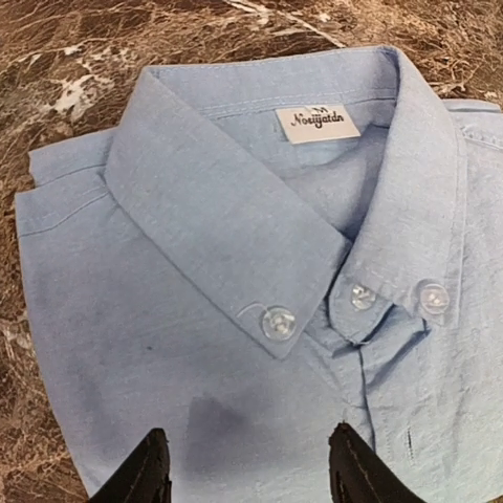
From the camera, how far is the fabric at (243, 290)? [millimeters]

about 123 mm

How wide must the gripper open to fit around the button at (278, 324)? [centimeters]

about 1.1 cm

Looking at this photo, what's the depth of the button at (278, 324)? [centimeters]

about 12.3 cm

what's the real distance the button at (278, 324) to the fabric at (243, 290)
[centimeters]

about 1.7 cm

